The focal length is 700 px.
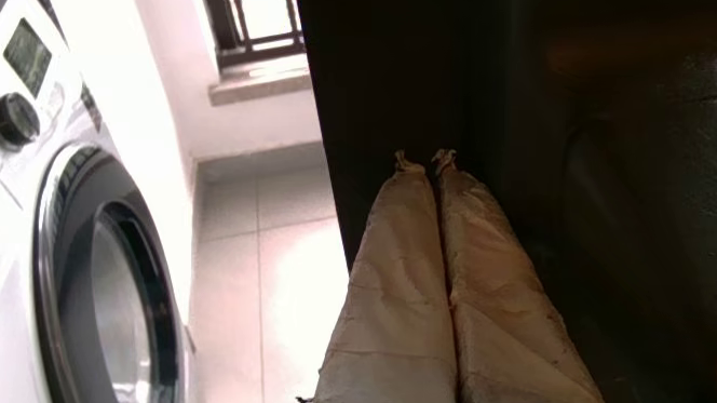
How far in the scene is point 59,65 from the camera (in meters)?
0.92

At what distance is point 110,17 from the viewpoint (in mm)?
1386

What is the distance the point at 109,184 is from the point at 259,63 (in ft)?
3.46

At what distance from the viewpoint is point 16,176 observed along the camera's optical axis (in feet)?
2.41

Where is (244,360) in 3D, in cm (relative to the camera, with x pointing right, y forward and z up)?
(-24.4, 149.6, -34.3)

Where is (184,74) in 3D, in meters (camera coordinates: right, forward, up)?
(-0.447, 1.821, 0.326)

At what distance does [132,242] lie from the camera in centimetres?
106.7

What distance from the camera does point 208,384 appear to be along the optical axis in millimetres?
1458

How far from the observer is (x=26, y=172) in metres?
0.75

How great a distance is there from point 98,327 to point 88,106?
32.1 centimetres

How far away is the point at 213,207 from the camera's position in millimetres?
1890

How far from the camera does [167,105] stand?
1.80 metres

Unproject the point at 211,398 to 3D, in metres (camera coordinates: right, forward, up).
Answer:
(-0.303, 1.433, -0.407)

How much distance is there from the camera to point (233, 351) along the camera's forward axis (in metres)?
1.52
